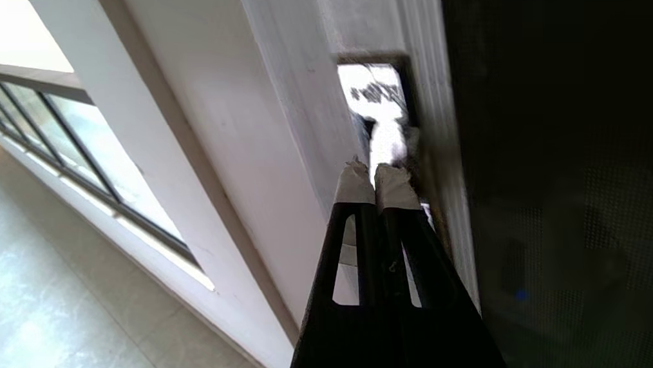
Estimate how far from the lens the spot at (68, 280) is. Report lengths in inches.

99

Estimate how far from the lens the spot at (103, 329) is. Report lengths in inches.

85

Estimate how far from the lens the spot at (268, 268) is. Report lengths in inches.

36

